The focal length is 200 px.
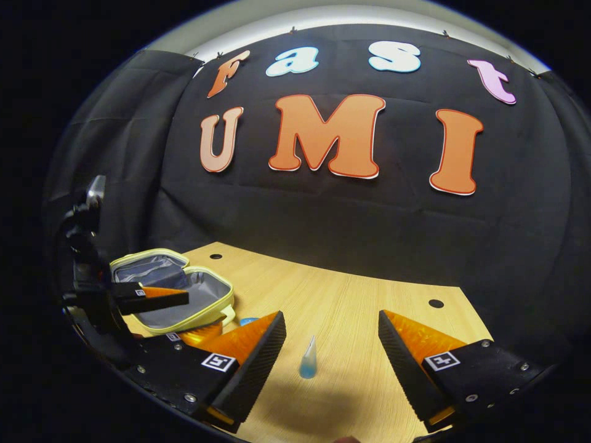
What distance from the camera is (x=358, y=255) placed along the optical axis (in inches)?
25.43

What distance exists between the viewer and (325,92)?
52.9cm

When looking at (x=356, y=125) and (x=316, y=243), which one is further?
(x=316, y=243)

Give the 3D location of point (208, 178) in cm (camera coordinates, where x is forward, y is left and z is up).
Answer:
(82.6, 40.5, 21.9)

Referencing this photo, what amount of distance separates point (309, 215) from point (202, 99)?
0.945 m

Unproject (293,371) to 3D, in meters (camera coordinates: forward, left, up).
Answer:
(0.284, 0.023, -0.335)

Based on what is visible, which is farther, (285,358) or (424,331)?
(285,358)

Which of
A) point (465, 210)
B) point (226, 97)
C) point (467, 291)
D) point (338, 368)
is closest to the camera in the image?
point (338, 368)

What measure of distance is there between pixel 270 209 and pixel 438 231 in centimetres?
59.0

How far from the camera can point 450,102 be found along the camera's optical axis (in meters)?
0.358

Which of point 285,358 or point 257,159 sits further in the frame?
point 257,159

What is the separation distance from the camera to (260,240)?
0.810 meters

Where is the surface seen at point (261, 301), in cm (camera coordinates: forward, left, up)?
(53.3, 10.7, -26.2)

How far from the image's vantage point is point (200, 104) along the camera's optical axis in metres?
0.800

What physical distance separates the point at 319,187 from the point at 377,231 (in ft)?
0.811

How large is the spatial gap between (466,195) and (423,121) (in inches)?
11.39

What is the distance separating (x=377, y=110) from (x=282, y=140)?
1.081ft

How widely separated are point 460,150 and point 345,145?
14.18 inches

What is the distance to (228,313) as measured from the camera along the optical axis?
0.421 m

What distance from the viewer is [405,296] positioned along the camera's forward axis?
524 mm

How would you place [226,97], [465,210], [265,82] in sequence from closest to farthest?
[465,210] < [265,82] < [226,97]

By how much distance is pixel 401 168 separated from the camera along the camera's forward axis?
0.495 metres

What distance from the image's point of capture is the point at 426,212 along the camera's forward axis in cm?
49.9
